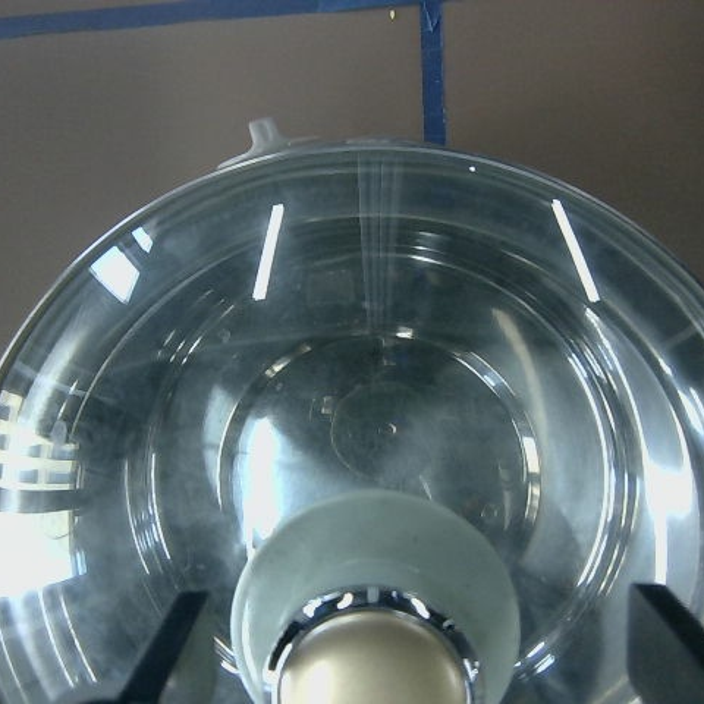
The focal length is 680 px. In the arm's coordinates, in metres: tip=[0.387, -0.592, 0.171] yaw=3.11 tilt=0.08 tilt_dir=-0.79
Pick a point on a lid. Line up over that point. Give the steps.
Lid: pixel (581, 421)
Going straight down, the gripper lands at: (415, 602)
Gap right in the picture: about 0.062 m
Gap up in the picture: about 0.029 m
Picture right, in the arm's axes = (cos(yaw), sin(yaw)) = (cos(3.11), sin(3.11)) = (-1.000, 0.032)
Picture up, in the arm's axes = (-sin(yaw), cos(yaw)) = (-0.032, -1.000)
Move = gap right * picture right + gap up * picture up = 0.062 * (-1.000, 0.032) + 0.029 * (-0.032, -1.000) = (-0.063, -0.027) m
Goal = tip + move = (0.387, -0.592) + (-0.063, -0.027) = (0.324, -0.619) m
Distance to move = sqrt((-0.063)^2 + (-0.027)^2) = 0.069 m
Already lined up (within 0.02 m)? 0.069 >= 0.02, so no
